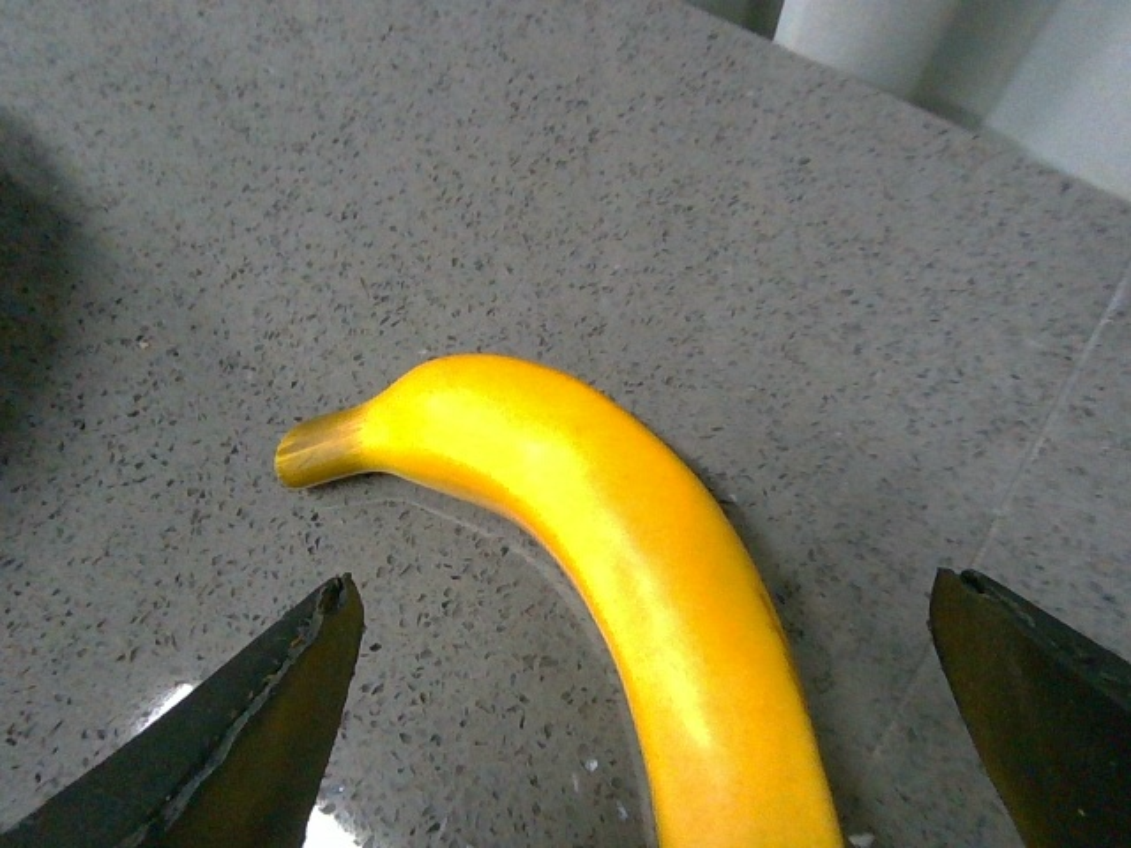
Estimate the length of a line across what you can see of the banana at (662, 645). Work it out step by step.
Actual span ≈ 13.1 cm
Opposite edges: (392, 384), (832, 808)
Span in the image = √((832 - 392)² + (808 - 384)²) = 611 px
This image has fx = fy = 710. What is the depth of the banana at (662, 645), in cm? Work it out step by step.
Depth = focal length × actual span / span in the image = 710 × 13.1 / 611 = 15.2 cm
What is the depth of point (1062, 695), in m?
0.079
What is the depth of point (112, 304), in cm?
22.2
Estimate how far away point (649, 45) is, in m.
0.263
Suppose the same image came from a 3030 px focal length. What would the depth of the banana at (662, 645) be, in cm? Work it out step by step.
Depth = focal length × actual span / span in the image = 3030 × 13.1 / 611 = 65.0 cm
